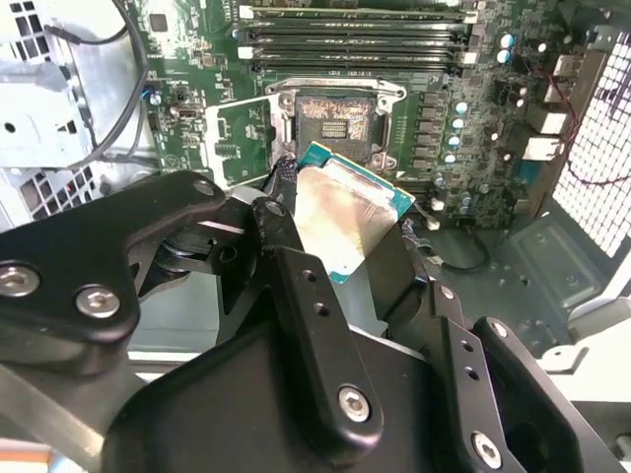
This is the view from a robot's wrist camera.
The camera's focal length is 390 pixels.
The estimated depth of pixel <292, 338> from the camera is 72 mm.
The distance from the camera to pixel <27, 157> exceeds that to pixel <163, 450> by 180 mm.
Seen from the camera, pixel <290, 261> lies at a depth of 87 mm.
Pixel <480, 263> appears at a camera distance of 313 mm.
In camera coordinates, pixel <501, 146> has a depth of 306 mm.
